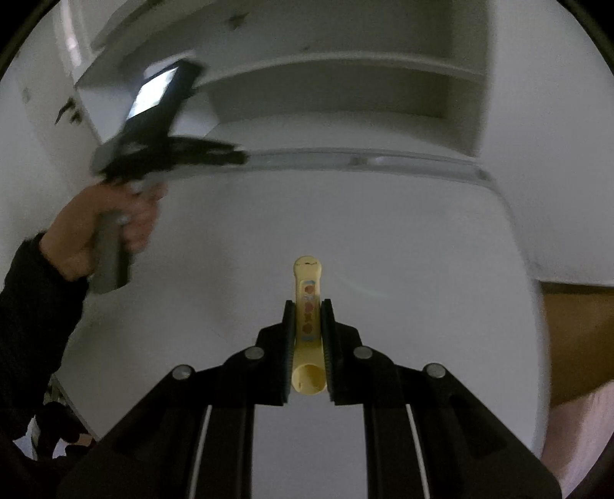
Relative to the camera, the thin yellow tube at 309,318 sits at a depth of 118mm.
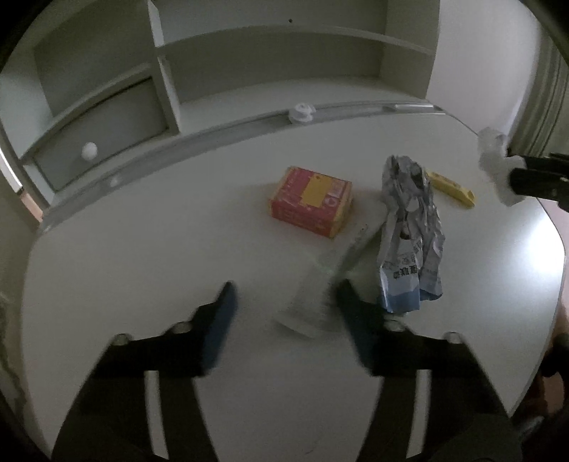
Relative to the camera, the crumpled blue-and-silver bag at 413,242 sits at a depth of 112mm.
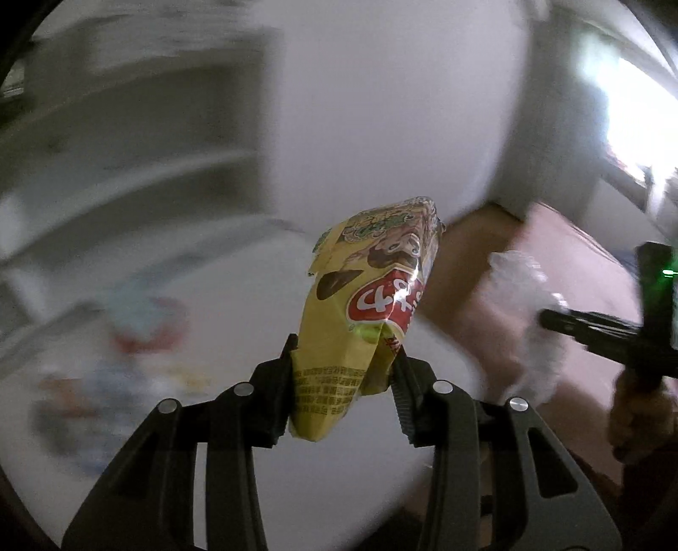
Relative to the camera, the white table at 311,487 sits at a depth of 151mm.
